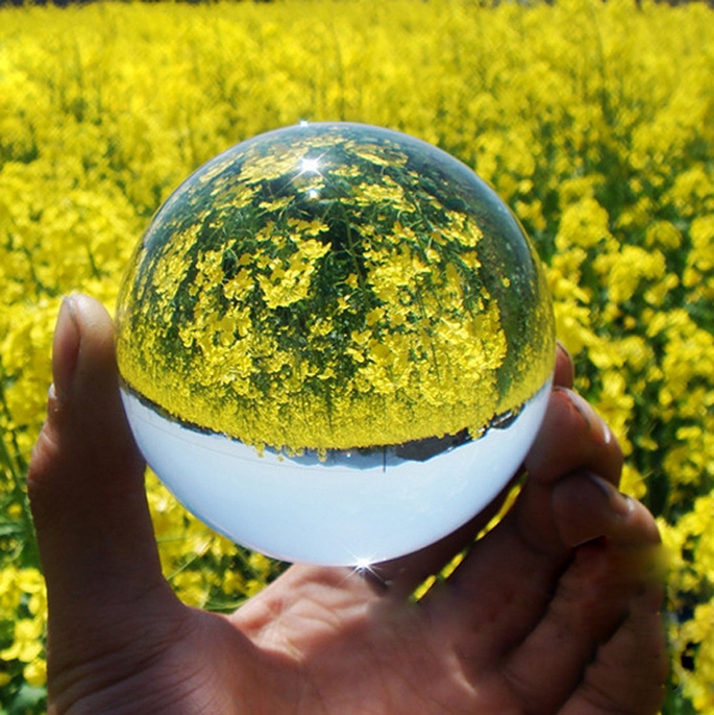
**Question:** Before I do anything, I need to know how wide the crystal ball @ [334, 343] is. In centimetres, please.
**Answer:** 7.9 centimeters.

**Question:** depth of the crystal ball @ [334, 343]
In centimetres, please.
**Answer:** 23.9 centimeters.

